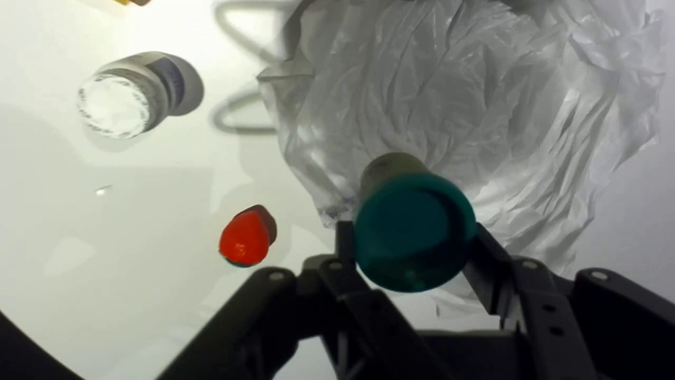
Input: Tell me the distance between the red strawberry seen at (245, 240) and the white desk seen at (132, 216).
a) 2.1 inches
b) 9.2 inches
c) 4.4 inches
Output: c
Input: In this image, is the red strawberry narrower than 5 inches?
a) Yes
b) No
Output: a
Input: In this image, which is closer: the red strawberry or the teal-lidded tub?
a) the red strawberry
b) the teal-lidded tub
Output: b
